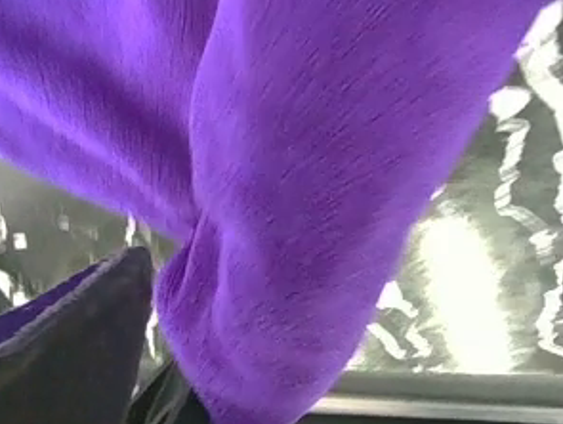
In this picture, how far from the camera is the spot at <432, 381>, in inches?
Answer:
10.3 in
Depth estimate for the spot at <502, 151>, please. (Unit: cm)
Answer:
18.7 cm
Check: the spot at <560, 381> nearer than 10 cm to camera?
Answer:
no
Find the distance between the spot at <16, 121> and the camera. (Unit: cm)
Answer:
22.7 cm
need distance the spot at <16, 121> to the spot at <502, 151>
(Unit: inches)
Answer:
5.5 in
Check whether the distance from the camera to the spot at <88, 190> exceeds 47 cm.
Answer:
no
